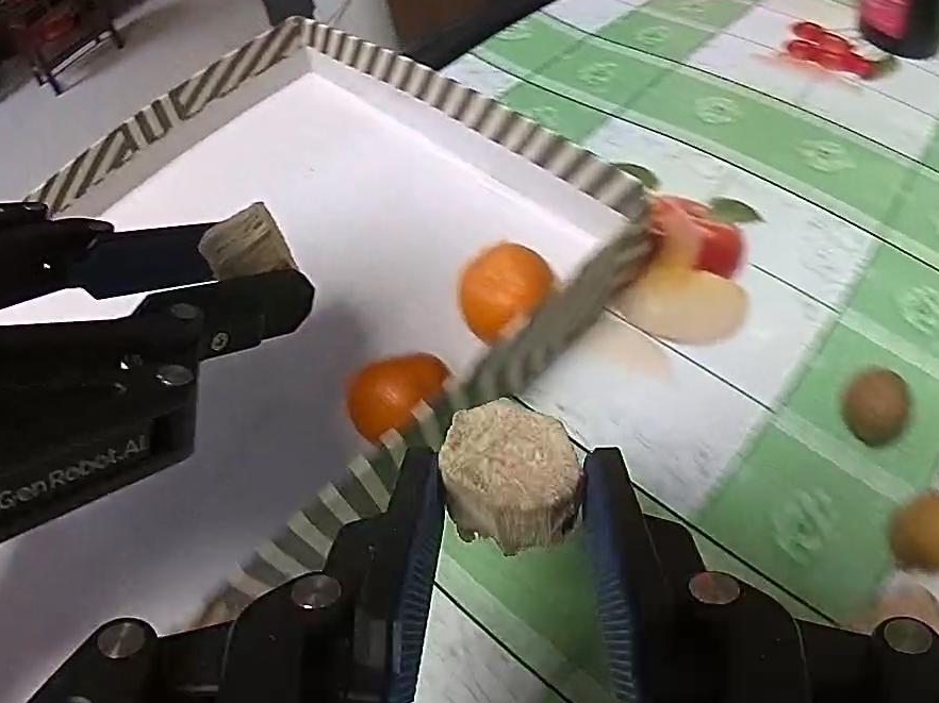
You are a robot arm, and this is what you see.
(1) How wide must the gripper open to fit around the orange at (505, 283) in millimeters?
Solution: 31
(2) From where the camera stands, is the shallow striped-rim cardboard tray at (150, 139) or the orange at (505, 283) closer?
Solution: orange
